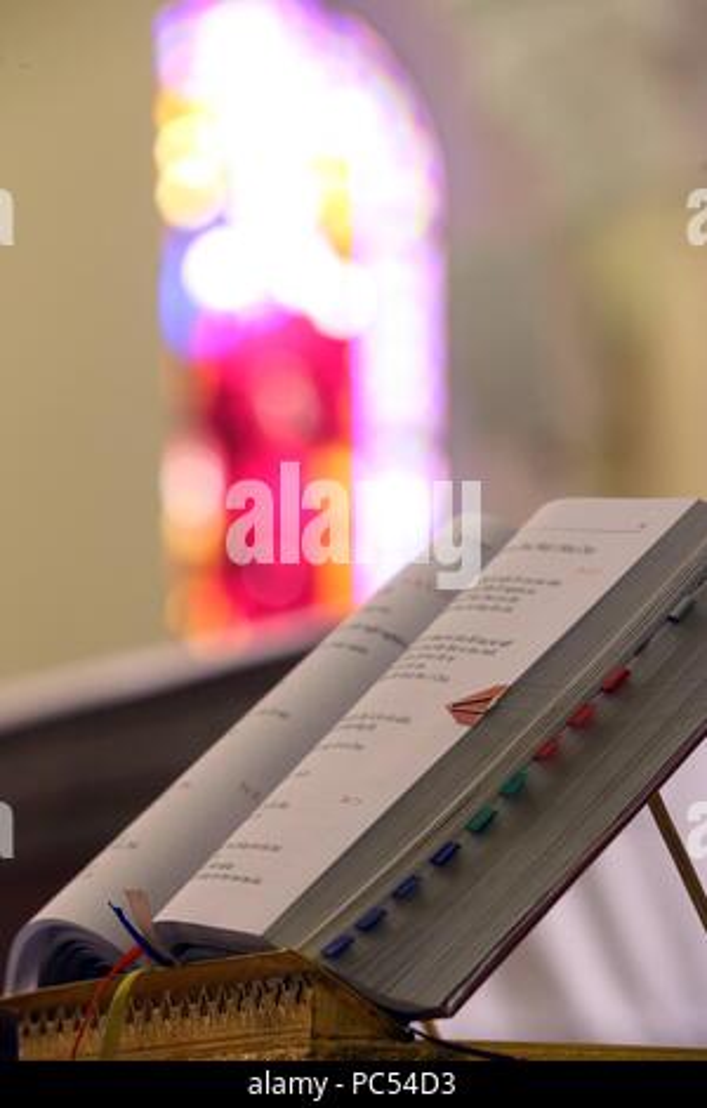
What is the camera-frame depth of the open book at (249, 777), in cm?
165.7
